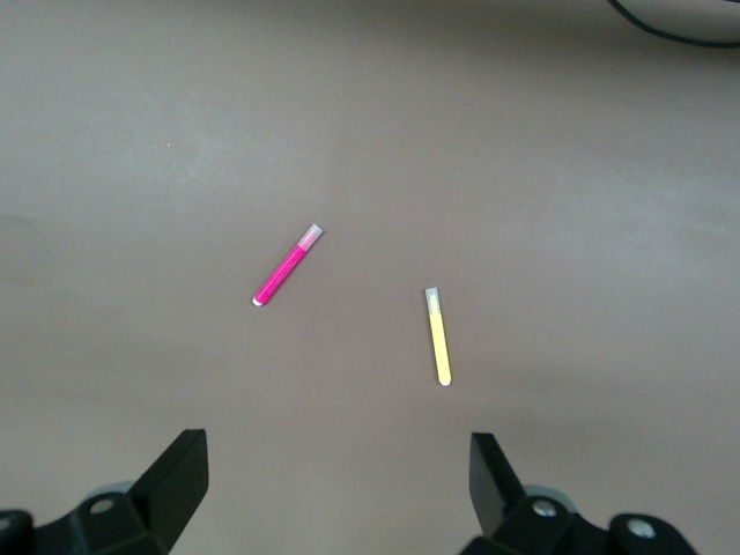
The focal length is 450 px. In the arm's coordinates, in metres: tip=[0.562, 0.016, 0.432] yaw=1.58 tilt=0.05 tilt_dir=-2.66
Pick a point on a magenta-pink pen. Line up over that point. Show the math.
Magenta-pink pen: pixel (298, 251)
Where the gripper would land: (370, 301)
Gap right in the picture ≈ -0.091 m
Gap up in the picture ≈ 0.068 m
Picture right, in the arm's axes = (cos(yaw), sin(yaw)) = (cos(1.58), sin(1.58)) = (-0.009, 1.000)
Picture up, in the arm's axes = (-sin(yaw), cos(yaw)) = (-1.000, -0.009)
Move = gap right × picture right + gap up × picture up = -0.091 × (-0.009, 1.000) + 0.068 × (-1.000, -0.009) = (-0.067, -0.092) m
Target = tip + move = (0.562, 0.016) + (-0.067, -0.092) = (0.495, -0.076) m
Distance to move = √((-0.067)² + (-0.092)²) = 0.114 m
Lined up already (within 0.02 m)? 0.114 ≥ 0.02, so no
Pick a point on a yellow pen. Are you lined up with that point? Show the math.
Yellow pen: pixel (433, 295)
Where the gripper would land: (370, 301)
Gap right in the picture ≈ 0.084 m
Gap up in the picture ≈ 0.008 m
Picture right, in the arm's axes = (cos(yaw), sin(yaw)) = (cos(1.58), sin(1.58)) = (-0.009, 1.000)
Picture up, in the arm's axes = (-sin(yaw), cos(yaw)) = (-1.000, -0.009)
Move = gap right × picture right + gap up × picture up = 0.084 × (-0.009, 1.000) + 0.008 × (-1.000, -0.009) = (-0.009, 0.084) m
Target = tip + move = (0.562, 0.016) + (-0.009, 0.084) = (0.553, 0.100) m
Distance to move = √((-0.009)² + 0.084²) = 0.084 m
Lined up (within 0.02 m)? 0.084 ≥ 0.02, so no
